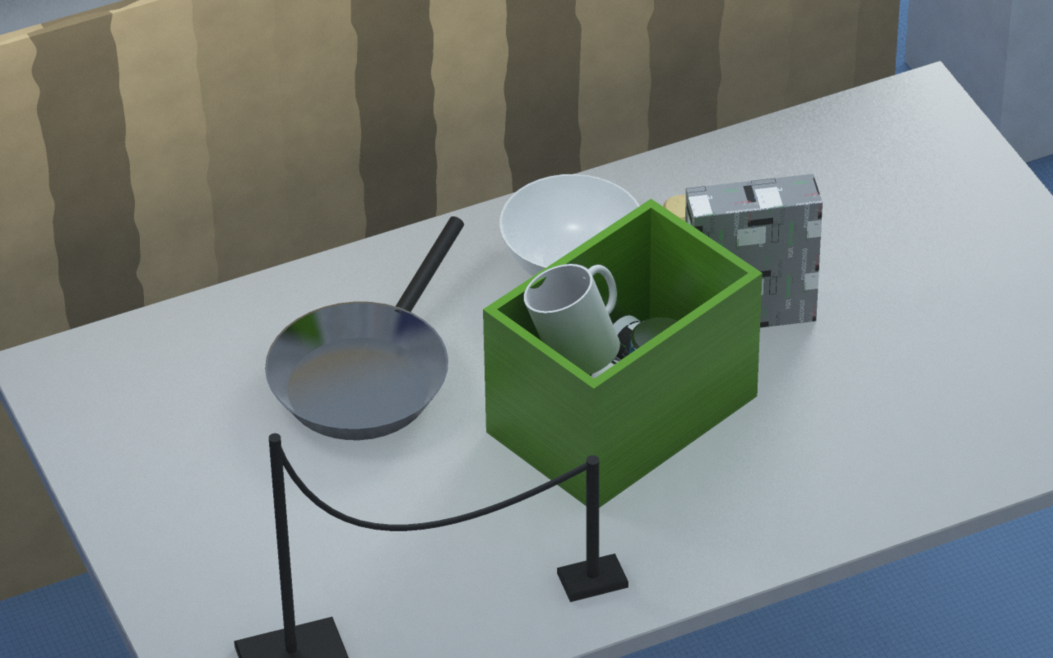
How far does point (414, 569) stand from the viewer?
16.195 feet

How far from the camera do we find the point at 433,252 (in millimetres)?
5269

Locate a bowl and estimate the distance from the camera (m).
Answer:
(559, 217), 5.380 m

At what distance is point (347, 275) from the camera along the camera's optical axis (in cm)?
533.2

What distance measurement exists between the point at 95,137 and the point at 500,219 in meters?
0.553

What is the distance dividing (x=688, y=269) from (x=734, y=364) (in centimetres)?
14.0

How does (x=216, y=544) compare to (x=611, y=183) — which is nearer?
(x=216, y=544)

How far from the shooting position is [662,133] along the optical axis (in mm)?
5712

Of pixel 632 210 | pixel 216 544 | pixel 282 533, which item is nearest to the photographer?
pixel 282 533

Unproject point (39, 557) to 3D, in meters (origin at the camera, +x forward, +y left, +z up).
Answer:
(5.728, 0.710, -0.333)

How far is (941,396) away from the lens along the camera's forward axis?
16.892 feet

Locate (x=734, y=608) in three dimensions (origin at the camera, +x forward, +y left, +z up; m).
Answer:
(4.897, -0.259, -0.348)

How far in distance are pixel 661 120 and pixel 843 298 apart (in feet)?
1.754

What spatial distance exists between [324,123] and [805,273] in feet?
2.352

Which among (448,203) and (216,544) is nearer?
(216,544)

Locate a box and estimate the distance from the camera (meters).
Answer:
[768,238], 5.136 meters

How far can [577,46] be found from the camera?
552.7 centimetres

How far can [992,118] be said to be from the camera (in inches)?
250.35

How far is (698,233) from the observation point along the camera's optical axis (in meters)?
5.058
